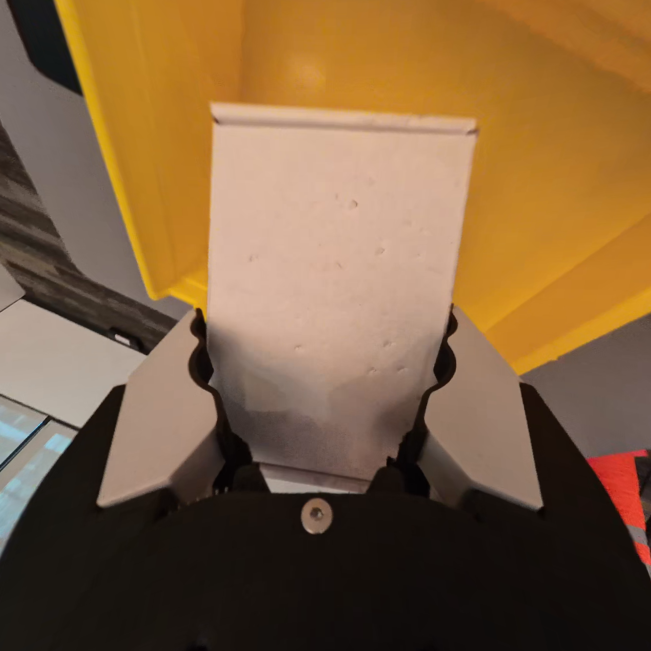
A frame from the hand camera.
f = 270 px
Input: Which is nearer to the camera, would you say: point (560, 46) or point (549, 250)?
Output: point (560, 46)
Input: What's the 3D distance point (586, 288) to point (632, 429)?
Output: 24.3 cm
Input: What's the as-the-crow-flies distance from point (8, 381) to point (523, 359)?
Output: 322.1 cm
